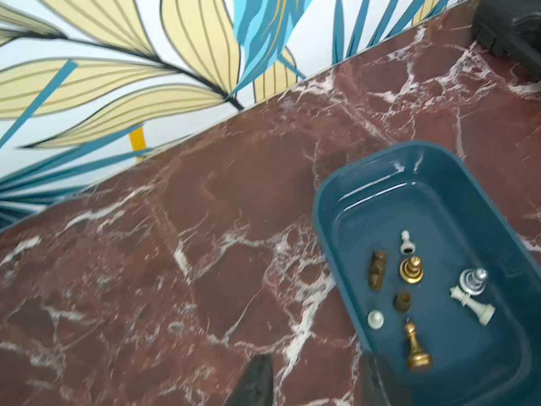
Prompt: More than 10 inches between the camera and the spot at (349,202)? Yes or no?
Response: Yes

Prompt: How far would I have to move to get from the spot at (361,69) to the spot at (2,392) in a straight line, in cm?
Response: Somewhere around 56.5 centimeters.

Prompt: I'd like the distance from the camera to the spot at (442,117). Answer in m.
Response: It's 0.422 meters away.

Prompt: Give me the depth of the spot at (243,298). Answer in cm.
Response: I'd estimate 38.3 centimeters.

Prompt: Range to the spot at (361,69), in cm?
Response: Estimated at 48.7 centimeters.

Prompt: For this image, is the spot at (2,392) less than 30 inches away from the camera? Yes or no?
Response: Yes

